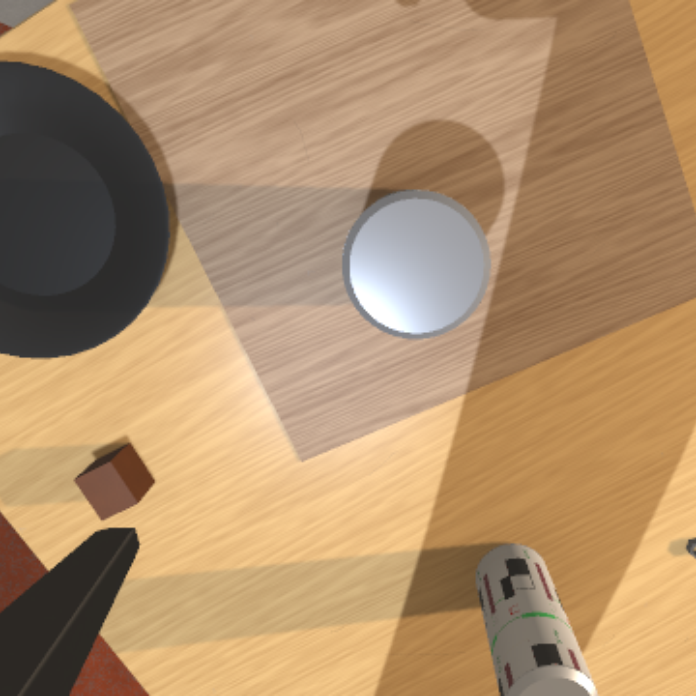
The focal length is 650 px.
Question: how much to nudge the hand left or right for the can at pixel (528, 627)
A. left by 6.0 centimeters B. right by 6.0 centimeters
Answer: B.

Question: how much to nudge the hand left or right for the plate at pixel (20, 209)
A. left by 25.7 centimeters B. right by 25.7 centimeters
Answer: A.

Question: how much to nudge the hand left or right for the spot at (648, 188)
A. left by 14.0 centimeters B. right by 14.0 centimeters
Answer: B.

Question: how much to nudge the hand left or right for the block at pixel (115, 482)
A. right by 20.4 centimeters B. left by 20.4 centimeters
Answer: B.

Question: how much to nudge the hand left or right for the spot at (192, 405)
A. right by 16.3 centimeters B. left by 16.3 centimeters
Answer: B.

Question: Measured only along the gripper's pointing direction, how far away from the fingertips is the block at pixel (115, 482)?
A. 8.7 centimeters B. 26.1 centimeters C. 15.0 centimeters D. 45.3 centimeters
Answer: B.

